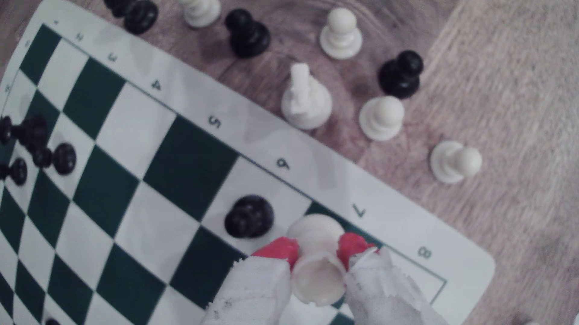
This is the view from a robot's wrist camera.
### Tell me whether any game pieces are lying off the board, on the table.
Yes, several are.

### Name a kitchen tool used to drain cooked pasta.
A colander.

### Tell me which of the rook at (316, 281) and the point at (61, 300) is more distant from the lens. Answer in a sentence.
That's the point at (61, 300).

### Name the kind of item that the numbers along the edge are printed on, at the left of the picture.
It is a chessboard.

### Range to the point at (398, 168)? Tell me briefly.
Somewhere near 15.6cm.

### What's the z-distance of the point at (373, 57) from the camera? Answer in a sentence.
Its depth is about 15.7cm.

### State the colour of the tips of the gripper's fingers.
The fingertips are red.

